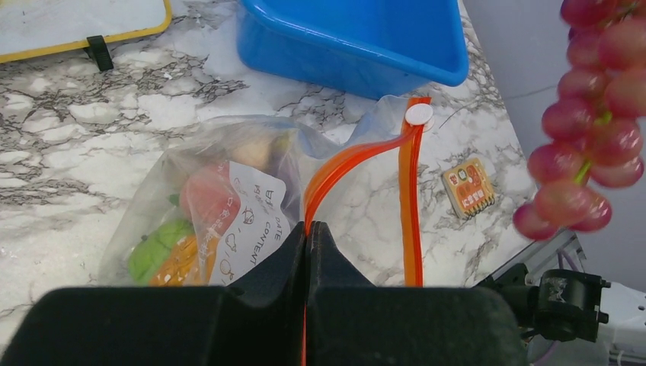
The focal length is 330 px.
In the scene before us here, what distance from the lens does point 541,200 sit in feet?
0.436

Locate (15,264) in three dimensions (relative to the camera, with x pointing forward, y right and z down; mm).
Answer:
(266, -253, 63)

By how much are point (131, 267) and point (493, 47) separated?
784 millimetres

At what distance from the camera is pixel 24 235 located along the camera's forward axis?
27.3cm

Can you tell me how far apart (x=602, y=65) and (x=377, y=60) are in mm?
253

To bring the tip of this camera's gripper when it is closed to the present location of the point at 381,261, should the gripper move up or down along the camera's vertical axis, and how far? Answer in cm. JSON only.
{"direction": "down", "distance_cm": 8.3}

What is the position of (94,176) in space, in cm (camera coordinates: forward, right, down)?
(30.7, -21.7, -1.0)

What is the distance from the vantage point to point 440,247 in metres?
0.508

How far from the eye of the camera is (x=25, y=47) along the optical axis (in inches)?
10.94

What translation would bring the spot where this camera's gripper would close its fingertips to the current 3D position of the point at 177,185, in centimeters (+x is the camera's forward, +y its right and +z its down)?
(18.1, -14.3, -2.0)

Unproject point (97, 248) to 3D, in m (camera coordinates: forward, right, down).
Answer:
(0.295, -0.206, 0.056)

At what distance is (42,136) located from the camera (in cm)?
29.4

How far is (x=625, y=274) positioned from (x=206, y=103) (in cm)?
82.3

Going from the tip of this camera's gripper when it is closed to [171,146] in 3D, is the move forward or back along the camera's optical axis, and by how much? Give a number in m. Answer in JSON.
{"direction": "forward", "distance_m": 0.198}

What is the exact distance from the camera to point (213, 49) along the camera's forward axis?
0.396 metres

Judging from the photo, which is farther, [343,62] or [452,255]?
[452,255]

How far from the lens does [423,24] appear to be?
1.596ft

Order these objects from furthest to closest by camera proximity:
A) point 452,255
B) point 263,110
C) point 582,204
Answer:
1. point 452,255
2. point 263,110
3. point 582,204

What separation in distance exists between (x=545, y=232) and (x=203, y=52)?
15.32 inches

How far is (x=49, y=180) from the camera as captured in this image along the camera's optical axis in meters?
0.289

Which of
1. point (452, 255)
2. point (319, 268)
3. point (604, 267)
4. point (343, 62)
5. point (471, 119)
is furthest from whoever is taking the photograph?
point (604, 267)

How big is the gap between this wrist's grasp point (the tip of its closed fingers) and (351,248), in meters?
0.289

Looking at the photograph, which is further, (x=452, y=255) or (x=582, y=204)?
(x=452, y=255)

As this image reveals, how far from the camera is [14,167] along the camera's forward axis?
0.279 m

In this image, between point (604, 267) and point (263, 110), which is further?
point (604, 267)

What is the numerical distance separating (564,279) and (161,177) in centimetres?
52.0

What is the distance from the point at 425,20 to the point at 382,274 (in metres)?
0.373
